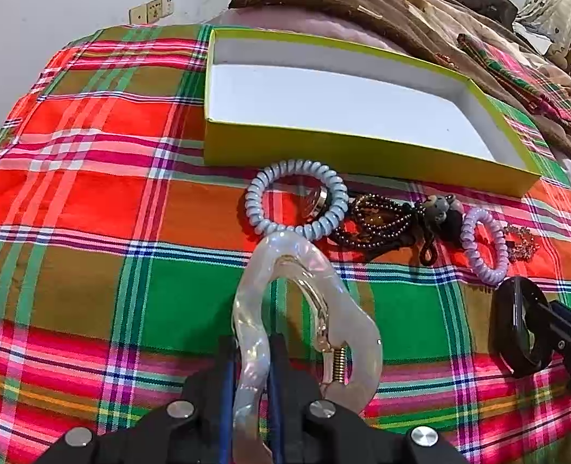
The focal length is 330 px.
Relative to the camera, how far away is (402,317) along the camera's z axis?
0.161 metres

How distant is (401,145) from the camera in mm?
190

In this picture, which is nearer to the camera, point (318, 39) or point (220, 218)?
point (220, 218)

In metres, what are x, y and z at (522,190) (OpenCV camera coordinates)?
(0.211, -0.041, 0.240)

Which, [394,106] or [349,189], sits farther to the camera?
[394,106]

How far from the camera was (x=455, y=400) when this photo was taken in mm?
137

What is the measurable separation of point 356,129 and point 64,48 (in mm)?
319

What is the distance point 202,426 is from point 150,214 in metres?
0.122

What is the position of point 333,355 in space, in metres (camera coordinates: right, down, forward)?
(0.018, 0.044, 0.114)

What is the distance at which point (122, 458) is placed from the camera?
0.179ft

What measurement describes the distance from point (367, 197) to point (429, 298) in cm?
6.7

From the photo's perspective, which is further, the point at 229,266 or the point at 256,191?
the point at 256,191

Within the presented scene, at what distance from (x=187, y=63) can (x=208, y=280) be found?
0.214 metres

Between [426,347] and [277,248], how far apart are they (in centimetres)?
9.9

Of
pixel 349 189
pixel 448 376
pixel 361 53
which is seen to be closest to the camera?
pixel 448 376

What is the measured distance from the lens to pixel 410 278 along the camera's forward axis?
17.5 cm

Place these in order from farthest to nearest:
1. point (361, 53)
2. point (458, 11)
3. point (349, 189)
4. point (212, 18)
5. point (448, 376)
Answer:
1. point (212, 18)
2. point (458, 11)
3. point (361, 53)
4. point (349, 189)
5. point (448, 376)

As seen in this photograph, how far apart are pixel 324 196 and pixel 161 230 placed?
0.086 meters

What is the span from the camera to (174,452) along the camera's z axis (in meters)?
0.059

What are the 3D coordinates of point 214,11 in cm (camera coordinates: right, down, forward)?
(-30.7, -107.7, 132.7)

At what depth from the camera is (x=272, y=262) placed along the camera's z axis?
11.5cm

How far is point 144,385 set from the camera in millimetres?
118

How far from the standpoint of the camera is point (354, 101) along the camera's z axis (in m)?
0.267
